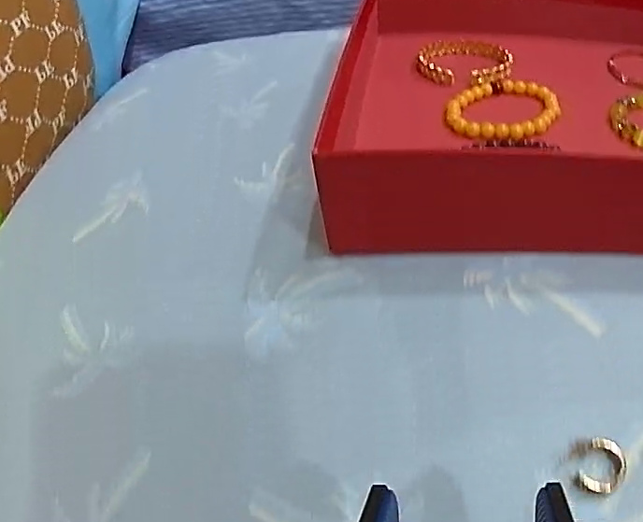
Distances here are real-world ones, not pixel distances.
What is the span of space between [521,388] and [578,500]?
0.04 metres

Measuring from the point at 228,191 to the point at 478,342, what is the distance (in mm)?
146

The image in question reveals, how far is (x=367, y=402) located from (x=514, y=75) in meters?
0.25

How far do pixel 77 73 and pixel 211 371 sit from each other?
0.923 feet

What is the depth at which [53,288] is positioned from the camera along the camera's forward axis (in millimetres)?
249

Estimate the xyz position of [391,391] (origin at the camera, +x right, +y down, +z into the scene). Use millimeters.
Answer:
(22, 43, 183)

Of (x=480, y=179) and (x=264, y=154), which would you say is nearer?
(x=480, y=179)

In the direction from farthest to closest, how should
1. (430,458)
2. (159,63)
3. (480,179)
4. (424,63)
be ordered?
(159,63) > (424,63) > (480,179) > (430,458)

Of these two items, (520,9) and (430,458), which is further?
(520,9)

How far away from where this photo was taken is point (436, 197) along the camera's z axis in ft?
0.67

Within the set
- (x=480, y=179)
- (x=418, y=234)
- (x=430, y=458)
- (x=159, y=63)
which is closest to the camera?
(x=430, y=458)

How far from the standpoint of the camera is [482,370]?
18.3 cm

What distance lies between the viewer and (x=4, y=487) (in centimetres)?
17.8

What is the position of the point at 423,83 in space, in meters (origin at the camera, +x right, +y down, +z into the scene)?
(0.057, -0.108, 0.333)

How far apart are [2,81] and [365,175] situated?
257mm

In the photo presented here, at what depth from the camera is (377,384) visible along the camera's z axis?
186 mm

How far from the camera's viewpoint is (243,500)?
164mm

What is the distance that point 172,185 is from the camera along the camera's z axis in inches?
11.47

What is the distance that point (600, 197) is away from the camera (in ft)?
0.63

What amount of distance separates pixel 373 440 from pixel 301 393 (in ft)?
0.10

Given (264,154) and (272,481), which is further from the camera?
(264,154)

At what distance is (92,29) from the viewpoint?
1.275ft

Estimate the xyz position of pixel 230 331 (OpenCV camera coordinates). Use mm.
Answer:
(-35, 25, 214)
